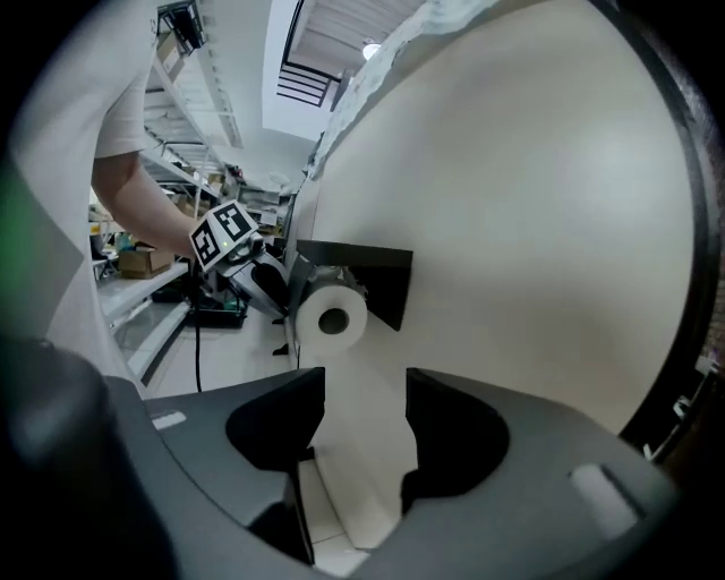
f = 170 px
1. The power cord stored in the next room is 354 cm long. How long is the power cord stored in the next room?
354 cm
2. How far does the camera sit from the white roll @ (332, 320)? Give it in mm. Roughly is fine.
205 millimetres
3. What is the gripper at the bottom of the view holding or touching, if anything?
Its jaws are open and it isn't holding anything.
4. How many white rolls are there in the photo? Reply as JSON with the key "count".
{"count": 1}
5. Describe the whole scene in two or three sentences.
A wide-angle view looks past two dark gripper jaws toward a white roll beside a dark angular object on a large pale surface. On the left, a person in a white top reaches in with another handheld device that carries black-and-white square markers. Shelves holding boxes and other items stand in the background.
